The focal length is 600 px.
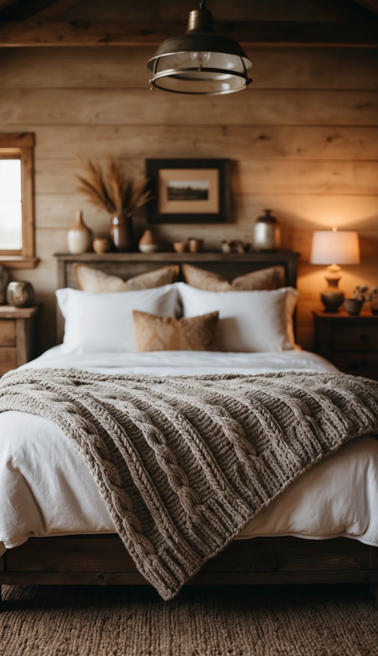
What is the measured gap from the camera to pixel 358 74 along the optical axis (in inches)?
155

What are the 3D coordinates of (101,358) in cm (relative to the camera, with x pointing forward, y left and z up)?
(302, 44, -15)

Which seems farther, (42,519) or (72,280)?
(72,280)

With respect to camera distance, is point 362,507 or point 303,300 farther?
point 303,300

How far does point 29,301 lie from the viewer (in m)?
3.88

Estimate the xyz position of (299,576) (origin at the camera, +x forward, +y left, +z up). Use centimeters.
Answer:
(195, -36, -81)

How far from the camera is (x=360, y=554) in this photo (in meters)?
1.94

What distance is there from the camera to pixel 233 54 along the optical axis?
216cm

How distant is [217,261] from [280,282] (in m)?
0.43

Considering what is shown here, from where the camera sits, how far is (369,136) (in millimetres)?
3990

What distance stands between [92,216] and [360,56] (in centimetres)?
206

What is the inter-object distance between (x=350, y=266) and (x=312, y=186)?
61 centimetres

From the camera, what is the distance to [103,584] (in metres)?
1.93

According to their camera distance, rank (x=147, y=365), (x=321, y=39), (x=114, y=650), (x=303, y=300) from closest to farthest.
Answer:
(x=114, y=650) < (x=147, y=365) < (x=321, y=39) < (x=303, y=300)

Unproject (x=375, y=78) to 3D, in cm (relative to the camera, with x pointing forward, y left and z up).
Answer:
(395, -123, 165)

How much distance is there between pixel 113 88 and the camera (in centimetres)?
393

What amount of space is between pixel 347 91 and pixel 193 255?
4.93ft

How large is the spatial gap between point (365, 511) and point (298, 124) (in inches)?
112

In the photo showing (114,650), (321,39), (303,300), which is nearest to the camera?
(114,650)

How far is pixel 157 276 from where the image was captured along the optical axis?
12.1 ft

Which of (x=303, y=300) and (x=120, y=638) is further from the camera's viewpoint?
(x=303, y=300)

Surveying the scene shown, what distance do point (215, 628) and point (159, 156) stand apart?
299 centimetres

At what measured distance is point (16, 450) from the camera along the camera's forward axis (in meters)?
1.83
